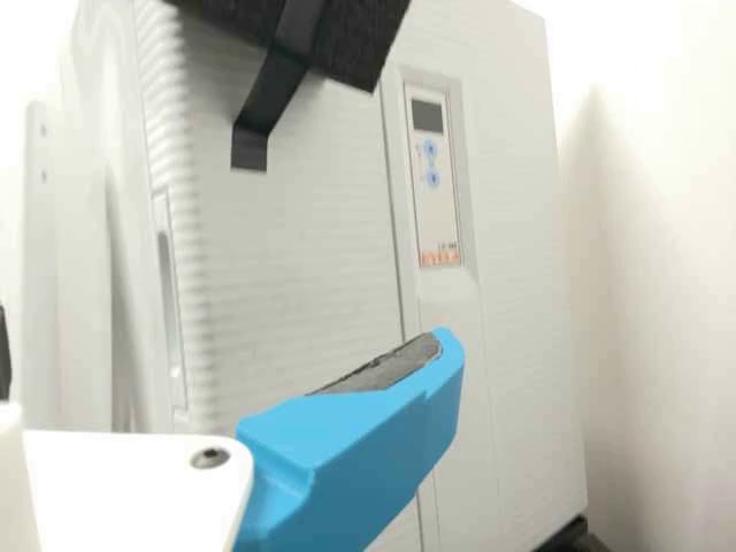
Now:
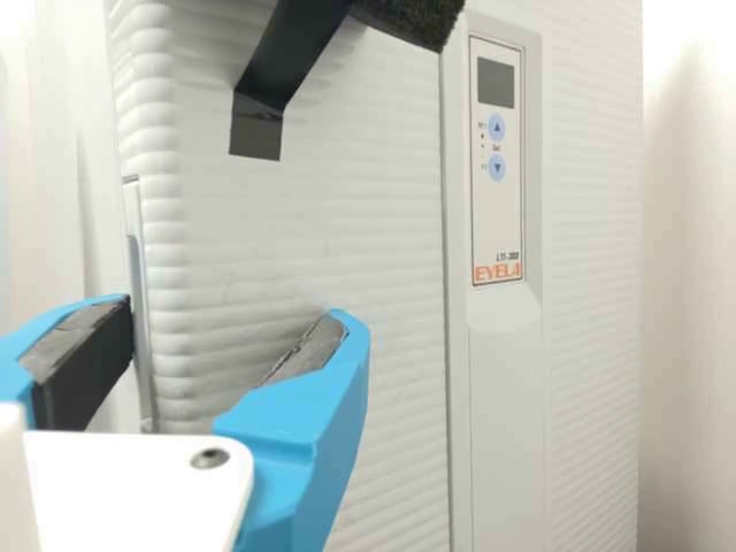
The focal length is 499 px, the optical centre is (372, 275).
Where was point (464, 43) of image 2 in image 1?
[399, 88]
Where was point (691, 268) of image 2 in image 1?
[614, 260]
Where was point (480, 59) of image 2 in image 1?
[413, 99]
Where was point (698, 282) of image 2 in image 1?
[620, 270]
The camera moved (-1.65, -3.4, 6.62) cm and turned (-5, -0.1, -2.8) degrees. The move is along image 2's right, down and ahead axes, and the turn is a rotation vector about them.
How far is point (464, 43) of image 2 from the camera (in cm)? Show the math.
Same point in image 1: (399, 88)
Lens distortion: small
With the camera's turn undone = (399, 88) rotated by (5, 0.1, 2.8) degrees = (411, 38)
Disparity in x = 411 − 464 = -53 px
Pixels from centre = 411 − 372 = 39 px
Depth = (focal length × move right − pixels from centre × move ahead) ÷ disparity = (499 × (-1.65) − 39 × 6.62) ÷ (-53) = (-823.35 − 258.18) ÷ (-53) = -1081.53 ÷ (-53) = 20.4 cm
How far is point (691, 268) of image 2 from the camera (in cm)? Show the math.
Same point in image 1: (614, 260)
Lens distortion: small
With the camera's turn undone = (614, 260) rotated by (5, 0.1, 2.8) degrees = (618, 228)
Disparity in x = 618 − 691 = -73 px
Pixels from centre = 618 − 372 = 246 px
Depth = (focal length × move right − pixels from centre × move ahead) ÷ disparity = (499 × (-1.65) − 246 × 6.62) ÷ (-73) = (-823.35 − 1628.52) ÷ (-73) = -2451.87 ÷ (-73) = 33.6 cm
